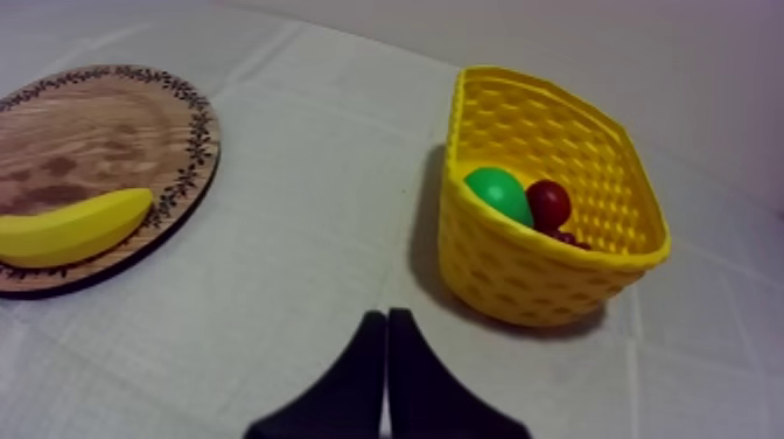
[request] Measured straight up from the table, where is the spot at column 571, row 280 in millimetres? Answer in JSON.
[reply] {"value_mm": 76}
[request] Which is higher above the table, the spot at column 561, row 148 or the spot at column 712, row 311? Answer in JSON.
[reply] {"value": "spot at column 561, row 148"}
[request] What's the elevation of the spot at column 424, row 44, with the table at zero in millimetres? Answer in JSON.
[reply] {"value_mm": 16}
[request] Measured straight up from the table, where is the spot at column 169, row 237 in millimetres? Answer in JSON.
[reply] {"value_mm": 0}
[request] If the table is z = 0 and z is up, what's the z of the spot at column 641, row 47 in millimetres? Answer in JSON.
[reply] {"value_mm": 130}
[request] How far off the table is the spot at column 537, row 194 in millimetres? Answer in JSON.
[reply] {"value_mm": 43}
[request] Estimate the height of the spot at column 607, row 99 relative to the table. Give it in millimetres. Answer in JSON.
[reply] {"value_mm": 39}
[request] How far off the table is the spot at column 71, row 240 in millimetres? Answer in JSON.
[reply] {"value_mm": 33}
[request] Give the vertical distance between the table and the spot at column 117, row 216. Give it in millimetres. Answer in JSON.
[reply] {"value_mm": 33}
